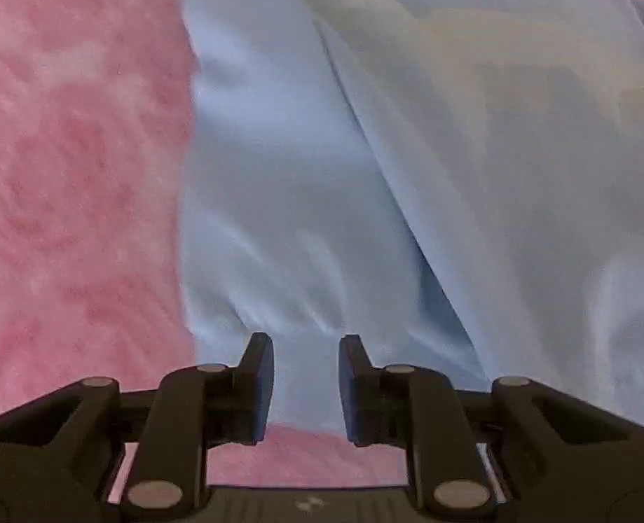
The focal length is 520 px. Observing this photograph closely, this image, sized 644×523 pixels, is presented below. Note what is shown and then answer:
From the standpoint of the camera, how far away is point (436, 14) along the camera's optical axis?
37.8cm

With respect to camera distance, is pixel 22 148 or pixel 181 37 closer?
pixel 22 148

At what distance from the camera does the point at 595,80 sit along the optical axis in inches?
15.62

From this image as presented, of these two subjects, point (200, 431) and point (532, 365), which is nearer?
point (200, 431)

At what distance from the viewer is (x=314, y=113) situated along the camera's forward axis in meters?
0.328

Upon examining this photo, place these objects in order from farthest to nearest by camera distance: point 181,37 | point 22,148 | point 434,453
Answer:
point 181,37
point 22,148
point 434,453

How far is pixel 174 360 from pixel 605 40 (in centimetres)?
45.7

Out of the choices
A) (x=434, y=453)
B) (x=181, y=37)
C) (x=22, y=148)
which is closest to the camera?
(x=434, y=453)

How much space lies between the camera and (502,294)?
0.319m

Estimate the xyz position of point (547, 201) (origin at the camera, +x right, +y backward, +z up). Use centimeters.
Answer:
(16.2, -35.2, 4.1)

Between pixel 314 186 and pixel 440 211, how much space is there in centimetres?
8.1

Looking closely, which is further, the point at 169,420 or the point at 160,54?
the point at 160,54

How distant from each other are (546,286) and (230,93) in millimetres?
245

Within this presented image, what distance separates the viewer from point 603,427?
7.8 centimetres

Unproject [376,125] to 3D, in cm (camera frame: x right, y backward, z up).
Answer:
(3.6, -33.3, 8.8)

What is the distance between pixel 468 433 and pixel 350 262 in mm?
228

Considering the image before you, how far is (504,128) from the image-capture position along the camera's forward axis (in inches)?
14.19

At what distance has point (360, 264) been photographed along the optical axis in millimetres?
308

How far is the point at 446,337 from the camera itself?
0.307 meters

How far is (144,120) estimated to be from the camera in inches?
12.49

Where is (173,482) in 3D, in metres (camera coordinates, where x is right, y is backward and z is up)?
(-0.020, -0.066, -0.031)

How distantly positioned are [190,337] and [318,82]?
7.19 inches

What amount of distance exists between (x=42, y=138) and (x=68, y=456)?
29.4 centimetres
